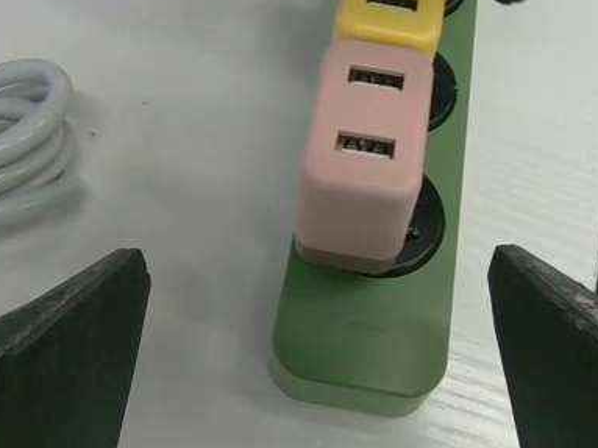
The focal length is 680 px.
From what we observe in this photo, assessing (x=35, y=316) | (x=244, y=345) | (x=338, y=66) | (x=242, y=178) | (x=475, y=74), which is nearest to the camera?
(x=35, y=316)

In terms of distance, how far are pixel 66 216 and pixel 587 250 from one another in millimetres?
168

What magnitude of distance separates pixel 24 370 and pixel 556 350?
0.08 meters

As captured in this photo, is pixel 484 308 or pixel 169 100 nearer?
pixel 484 308

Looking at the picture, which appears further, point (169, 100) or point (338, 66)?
point (169, 100)

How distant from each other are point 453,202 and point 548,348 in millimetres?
84

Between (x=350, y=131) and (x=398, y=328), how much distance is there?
0.06 m

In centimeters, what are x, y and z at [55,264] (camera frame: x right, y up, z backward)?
(-7.4, -1.2, -21.0)

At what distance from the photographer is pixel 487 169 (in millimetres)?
228

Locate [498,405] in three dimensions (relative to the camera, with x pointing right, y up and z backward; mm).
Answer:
(58, -52, -197)

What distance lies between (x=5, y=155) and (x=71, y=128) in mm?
44

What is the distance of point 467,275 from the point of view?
213 millimetres

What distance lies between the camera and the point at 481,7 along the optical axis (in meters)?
0.26

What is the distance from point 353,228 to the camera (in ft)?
0.50

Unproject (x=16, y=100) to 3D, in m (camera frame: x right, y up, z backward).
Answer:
(-0.086, 0.038, -0.208)

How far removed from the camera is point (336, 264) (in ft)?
0.56

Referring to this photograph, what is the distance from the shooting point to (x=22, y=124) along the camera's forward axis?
0.19 m

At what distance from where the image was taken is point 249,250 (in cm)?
21.4

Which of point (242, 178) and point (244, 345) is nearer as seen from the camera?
point (244, 345)

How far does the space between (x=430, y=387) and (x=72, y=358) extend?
0.10m

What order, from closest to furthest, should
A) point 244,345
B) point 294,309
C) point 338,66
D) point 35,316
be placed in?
1. point 35,316
2. point 338,66
3. point 294,309
4. point 244,345

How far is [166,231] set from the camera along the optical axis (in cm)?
21.5

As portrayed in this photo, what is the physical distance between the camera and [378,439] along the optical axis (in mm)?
192
